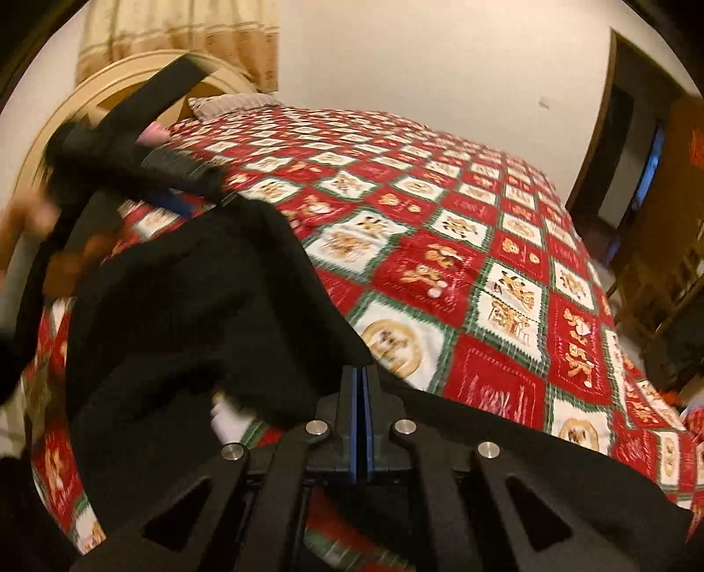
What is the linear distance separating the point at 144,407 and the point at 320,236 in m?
0.237

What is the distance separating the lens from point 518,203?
0.448 metres

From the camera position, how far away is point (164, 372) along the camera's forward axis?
148 millimetres

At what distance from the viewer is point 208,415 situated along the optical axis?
0.146 metres

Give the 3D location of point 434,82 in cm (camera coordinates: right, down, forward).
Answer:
(57.9, -158.9, 140.1)

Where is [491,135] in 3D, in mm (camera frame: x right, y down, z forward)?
(1016, -1243, 1531)

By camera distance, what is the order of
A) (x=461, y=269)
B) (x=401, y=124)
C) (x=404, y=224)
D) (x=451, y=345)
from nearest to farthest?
(x=451, y=345), (x=461, y=269), (x=404, y=224), (x=401, y=124)

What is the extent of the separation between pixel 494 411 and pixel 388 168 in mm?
451

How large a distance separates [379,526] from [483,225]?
15.04 inches

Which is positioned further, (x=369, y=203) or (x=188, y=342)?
(x=369, y=203)

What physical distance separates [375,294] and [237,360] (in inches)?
4.93

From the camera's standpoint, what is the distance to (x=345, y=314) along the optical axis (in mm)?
214

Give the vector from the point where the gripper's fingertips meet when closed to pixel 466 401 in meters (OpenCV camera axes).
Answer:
(0.078, 0.033, 0.042)

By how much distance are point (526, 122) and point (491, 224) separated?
1871mm

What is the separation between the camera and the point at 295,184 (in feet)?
1.247

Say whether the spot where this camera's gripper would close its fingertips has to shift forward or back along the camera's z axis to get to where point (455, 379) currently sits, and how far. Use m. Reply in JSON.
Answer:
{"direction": "forward", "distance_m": 0.054}

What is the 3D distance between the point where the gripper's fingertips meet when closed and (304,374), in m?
0.052

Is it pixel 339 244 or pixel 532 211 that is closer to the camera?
pixel 339 244

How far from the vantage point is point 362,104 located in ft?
5.494

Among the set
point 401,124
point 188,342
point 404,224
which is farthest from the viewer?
point 401,124

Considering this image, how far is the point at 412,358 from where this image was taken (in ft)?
0.637

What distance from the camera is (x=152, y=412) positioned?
0.445 feet

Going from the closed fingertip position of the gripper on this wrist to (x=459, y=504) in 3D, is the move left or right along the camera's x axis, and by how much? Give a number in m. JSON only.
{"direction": "right", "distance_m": 0.023}

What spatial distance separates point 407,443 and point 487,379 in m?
0.144

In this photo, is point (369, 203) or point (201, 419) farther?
point (369, 203)

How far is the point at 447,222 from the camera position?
343 millimetres

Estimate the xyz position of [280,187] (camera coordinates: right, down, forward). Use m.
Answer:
(-0.111, -0.175, 0.370)
